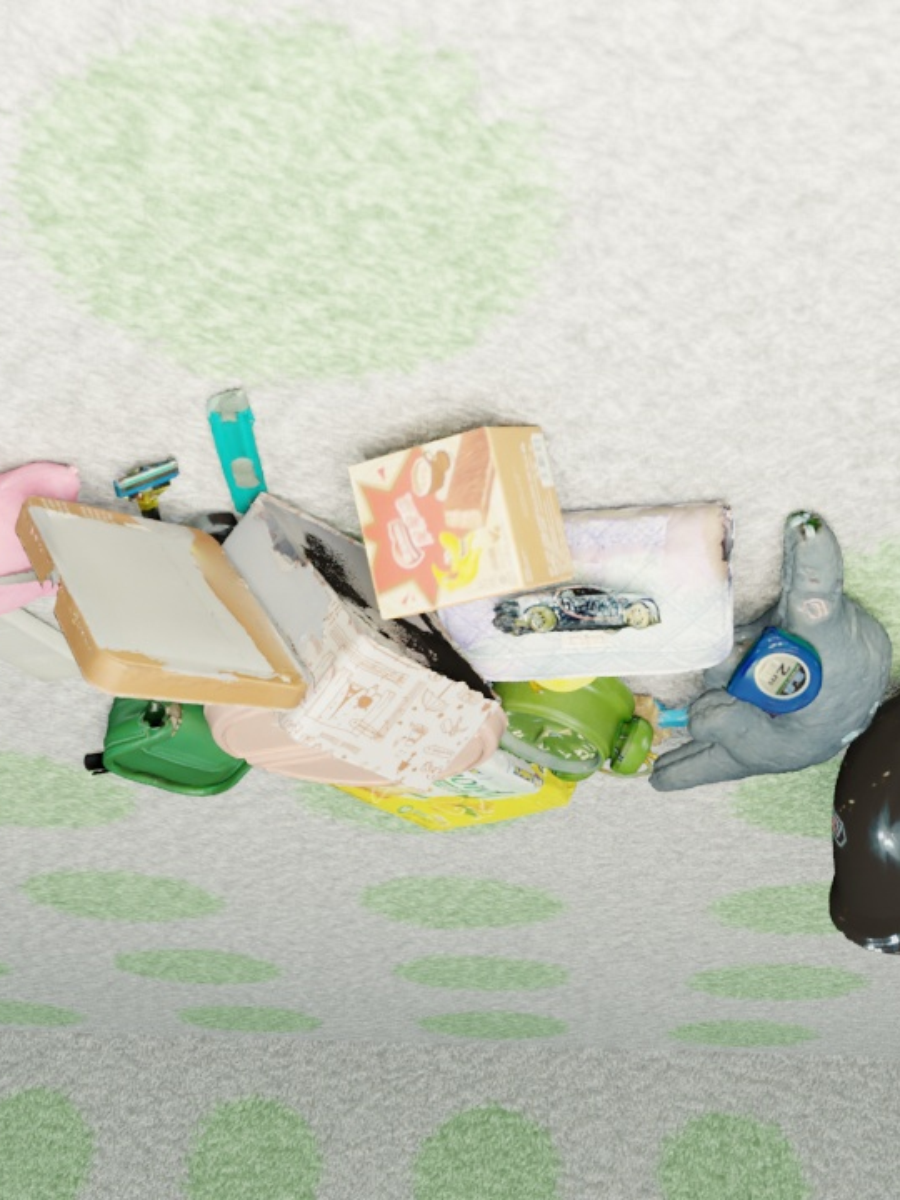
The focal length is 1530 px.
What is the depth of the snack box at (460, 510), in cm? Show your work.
Edges: (362, 537), (557, 497)
Real span ≈ 11.6 cm
Apparent span = √((557 − 362)² + (537 − 497)²) = 199 px
Distance = focal length × real span ÷ apparent span = 1530 × 11.6 ÷ 199 = 89.2 cm
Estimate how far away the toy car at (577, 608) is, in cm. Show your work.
Edges: (493, 613), (658, 605)
Real span ≈ 10.0 cm
Apparent span = √((658 − 493)² + (613 − 605)²) = 165 px
Distance = focal length × real span ÷ apparent span = 1530 × 10.0 ÷ 165 = 92.7 cm
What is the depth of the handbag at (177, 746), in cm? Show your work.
Edges: (105, 731), (250, 767)
Real span ≈ 12.9 cm
Apparent span = √((250 − 105)² + (767 − 731)²) = 149 px
Distance = focal length × real span ÷ apparent span = 1530 × 12.9 ÷ 149 = 132.5 cm
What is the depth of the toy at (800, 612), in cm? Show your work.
Edges: (816, 513), (666, 791)
Real span ≈ 22.8 cm
Apparent span = √((816 − 666)² + (791 − 513)²) = 316 px
Distance = focal length × real span ÷ apparent span = 1530 × 22.8 ÷ 316 = 110.4 cm
